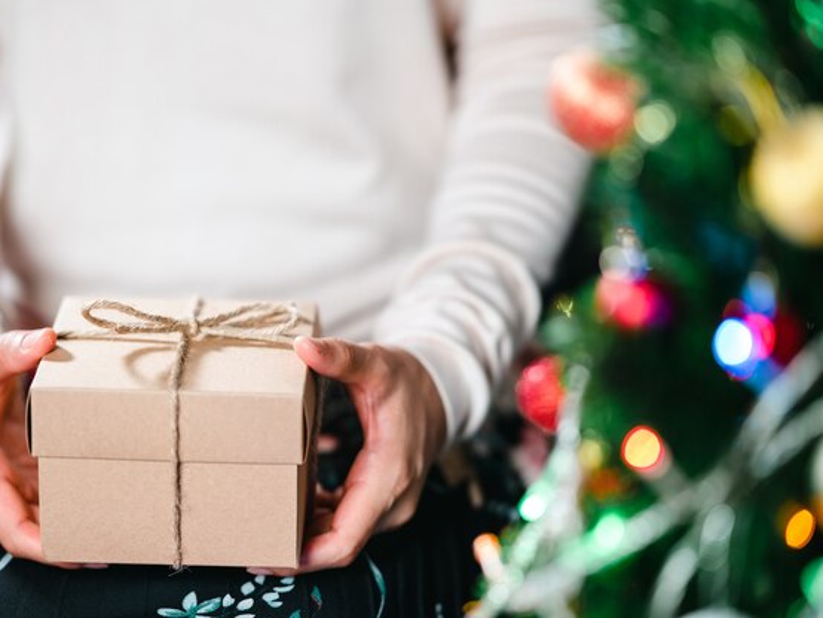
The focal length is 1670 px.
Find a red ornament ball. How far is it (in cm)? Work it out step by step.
Pixel: (593, 100)
Opposite edges: (566, 54), (618, 144)
Size in the image = √((618 − 566)² + (144 − 54)²) = 104 px
True size ≈ 5.3 cm
Depth = focal length × true size / size in the image = 1670 × 5.3 / 104 = 85.1 cm
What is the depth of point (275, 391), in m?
0.91
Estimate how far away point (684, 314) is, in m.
0.84
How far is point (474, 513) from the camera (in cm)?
109.9
